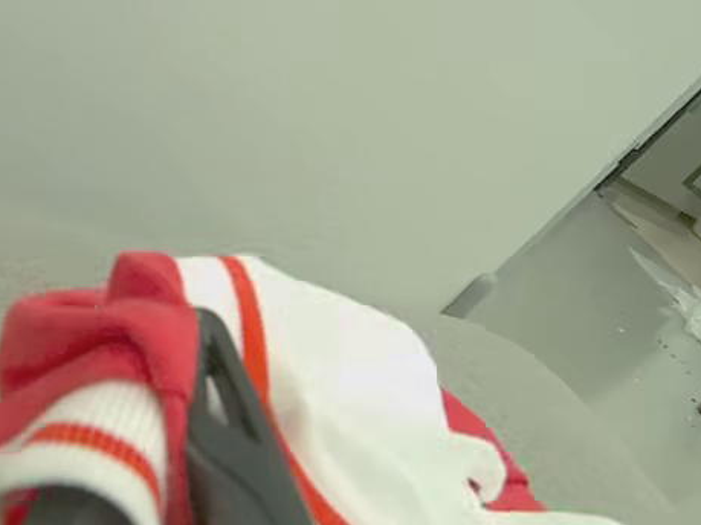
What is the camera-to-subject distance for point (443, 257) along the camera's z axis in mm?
1113

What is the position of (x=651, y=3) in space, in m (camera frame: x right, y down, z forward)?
(0.321, -0.285, 0.944)

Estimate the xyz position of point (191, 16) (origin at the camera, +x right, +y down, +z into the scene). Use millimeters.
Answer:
(-132, -210, 631)

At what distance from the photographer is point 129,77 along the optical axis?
63.8 centimetres

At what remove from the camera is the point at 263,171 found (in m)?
0.81

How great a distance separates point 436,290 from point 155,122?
58.8 centimetres

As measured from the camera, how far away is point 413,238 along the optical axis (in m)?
1.04

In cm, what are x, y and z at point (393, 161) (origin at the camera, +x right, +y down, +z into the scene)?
(4.5, -11.5, 90.1)

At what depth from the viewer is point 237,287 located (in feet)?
0.42

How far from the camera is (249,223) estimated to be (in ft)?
2.78

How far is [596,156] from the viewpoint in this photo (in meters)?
1.11

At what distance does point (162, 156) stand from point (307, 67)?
0.532ft

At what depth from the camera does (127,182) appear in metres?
0.71

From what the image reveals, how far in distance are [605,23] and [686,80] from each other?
0.681 feet

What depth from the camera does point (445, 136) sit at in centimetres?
91.8
